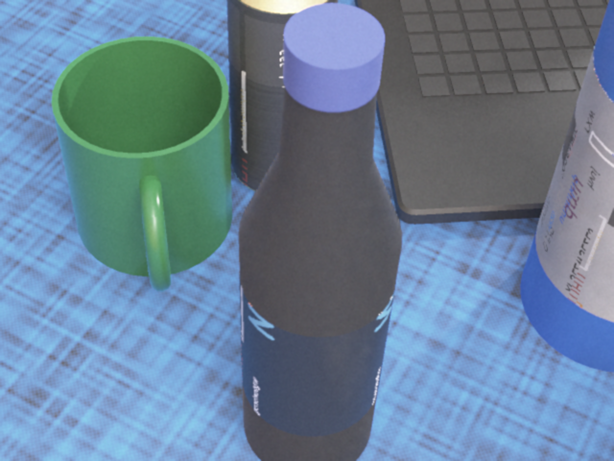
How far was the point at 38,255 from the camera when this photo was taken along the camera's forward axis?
1.796 feet

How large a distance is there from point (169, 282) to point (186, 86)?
110 mm

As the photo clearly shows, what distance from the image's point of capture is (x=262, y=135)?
1.768 ft

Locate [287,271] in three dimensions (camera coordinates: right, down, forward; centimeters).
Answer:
(-0.7, 1.4, 36.3)

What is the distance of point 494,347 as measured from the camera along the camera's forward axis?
52.1 centimetres

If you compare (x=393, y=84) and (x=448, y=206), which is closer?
(x=448, y=206)

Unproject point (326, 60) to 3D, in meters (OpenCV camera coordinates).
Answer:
(0.006, -0.049, 0.306)

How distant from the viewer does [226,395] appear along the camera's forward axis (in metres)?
0.499

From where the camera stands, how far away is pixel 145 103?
1.824 ft

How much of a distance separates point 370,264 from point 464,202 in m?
0.211

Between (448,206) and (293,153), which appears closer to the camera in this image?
(293,153)

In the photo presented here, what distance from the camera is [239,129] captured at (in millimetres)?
548

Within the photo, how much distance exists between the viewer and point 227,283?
54.0 cm

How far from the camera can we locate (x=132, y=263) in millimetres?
533

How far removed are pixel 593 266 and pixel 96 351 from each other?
0.237 metres

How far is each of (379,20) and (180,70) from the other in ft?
0.565

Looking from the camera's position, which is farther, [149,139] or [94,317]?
[149,139]
